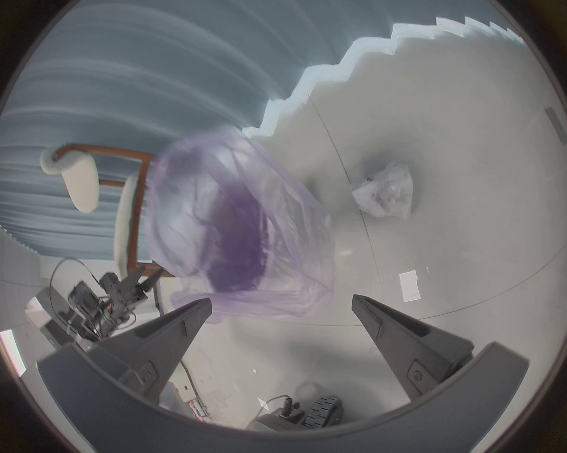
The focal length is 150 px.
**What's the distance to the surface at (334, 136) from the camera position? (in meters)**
0.364 m

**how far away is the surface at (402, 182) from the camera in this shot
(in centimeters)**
22.0 cm

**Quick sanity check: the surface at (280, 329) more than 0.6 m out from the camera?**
No

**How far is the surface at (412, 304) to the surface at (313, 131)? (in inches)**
19.8 in

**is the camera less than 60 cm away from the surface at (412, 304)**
Yes

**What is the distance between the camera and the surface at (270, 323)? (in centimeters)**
48.8 cm

